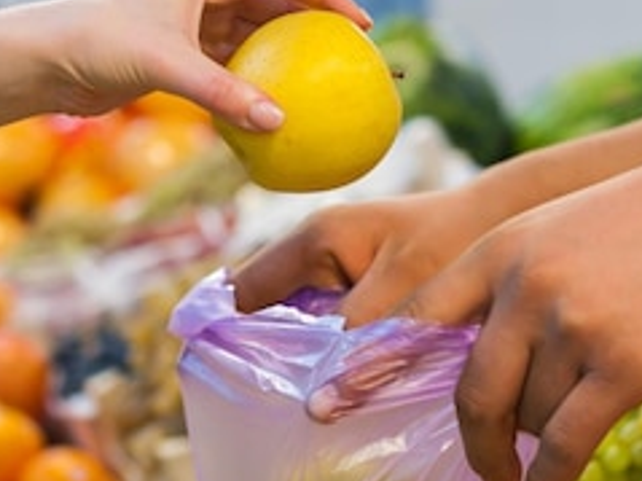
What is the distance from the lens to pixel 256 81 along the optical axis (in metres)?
1.18

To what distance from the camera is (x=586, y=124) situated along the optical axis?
133 inches

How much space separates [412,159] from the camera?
2961mm

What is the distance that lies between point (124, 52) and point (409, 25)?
2.87m

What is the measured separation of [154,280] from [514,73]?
136 inches

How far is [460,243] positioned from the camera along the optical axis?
53.1 inches

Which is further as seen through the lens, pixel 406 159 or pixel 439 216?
pixel 406 159

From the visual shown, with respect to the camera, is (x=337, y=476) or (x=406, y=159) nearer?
(x=337, y=476)

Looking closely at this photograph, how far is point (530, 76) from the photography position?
20.5ft

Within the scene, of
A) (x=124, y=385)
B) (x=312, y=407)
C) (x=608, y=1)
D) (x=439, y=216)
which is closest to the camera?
(x=312, y=407)

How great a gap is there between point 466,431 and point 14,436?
1.74 m

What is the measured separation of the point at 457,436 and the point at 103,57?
316 mm

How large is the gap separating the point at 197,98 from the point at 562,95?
2491mm

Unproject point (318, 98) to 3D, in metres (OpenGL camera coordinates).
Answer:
(0.00, 0.09, -1.16)

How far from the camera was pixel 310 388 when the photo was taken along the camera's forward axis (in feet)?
3.75

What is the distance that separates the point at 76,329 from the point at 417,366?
197 cm

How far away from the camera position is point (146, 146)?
157 inches

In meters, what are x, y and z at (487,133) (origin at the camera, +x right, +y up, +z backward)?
(0.32, 0.21, -3.68)

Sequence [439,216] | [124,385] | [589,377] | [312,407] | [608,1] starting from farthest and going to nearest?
[608,1], [124,385], [439,216], [312,407], [589,377]

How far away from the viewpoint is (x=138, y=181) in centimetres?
392

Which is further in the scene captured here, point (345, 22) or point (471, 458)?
point (345, 22)

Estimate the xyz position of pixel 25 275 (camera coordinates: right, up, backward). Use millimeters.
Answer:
(-510, -61, -3343)

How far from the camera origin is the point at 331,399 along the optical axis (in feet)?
3.65
